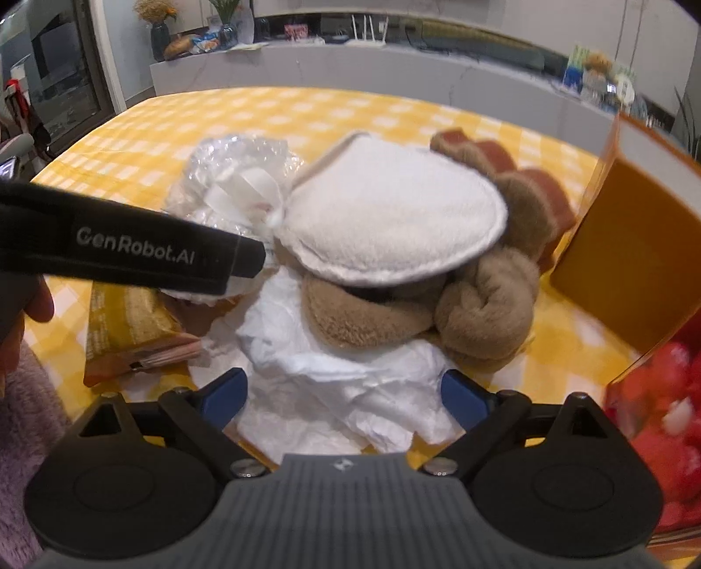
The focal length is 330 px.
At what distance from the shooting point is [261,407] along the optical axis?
0.498 feet

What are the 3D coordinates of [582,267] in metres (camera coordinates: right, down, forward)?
(0.163, -0.020, 0.183)

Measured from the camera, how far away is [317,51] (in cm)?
136.4

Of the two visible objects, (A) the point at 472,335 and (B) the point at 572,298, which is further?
(B) the point at 572,298

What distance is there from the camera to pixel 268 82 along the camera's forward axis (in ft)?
5.23

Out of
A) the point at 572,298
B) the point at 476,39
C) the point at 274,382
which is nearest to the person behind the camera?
the point at 274,382

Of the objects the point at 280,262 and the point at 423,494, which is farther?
the point at 280,262

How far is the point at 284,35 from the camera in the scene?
1563 mm

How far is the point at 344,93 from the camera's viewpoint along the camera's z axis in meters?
0.46

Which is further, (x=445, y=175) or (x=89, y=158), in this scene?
(x=89, y=158)

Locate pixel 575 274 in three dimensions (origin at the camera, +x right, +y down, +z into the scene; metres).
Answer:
(0.162, -0.016, 0.191)

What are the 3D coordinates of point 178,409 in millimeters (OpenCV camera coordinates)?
(-45, 31, 77)

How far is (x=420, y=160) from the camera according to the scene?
7.73 inches

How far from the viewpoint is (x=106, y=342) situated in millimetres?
151

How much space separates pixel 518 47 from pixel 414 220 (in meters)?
1.82

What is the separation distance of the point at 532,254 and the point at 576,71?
1.77m

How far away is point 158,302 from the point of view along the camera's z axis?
169 mm

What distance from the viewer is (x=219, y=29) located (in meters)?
1.50

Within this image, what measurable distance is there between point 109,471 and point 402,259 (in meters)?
0.13

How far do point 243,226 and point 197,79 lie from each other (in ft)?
7.55

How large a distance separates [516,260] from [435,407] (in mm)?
86

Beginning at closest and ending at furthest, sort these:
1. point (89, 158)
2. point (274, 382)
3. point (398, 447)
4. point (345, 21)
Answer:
point (398, 447), point (274, 382), point (89, 158), point (345, 21)

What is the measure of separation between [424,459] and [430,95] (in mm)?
1664
